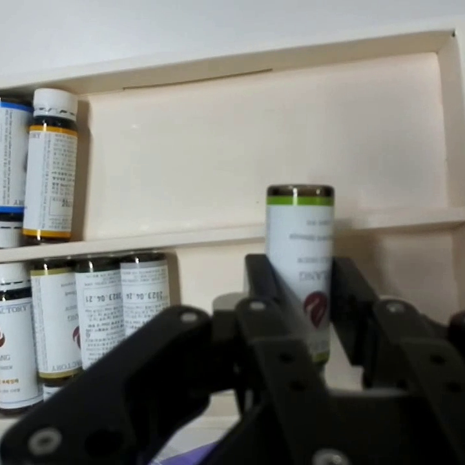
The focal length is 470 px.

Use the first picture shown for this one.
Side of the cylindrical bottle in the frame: left.
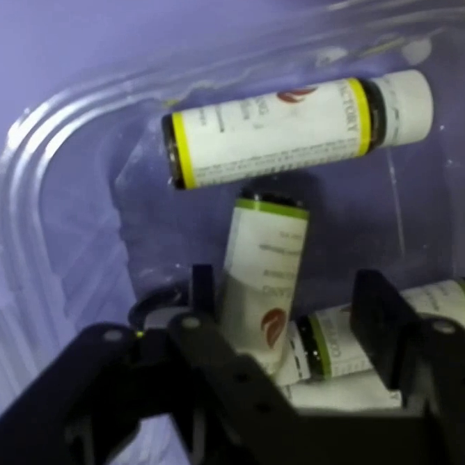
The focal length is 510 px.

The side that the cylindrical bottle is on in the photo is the right.
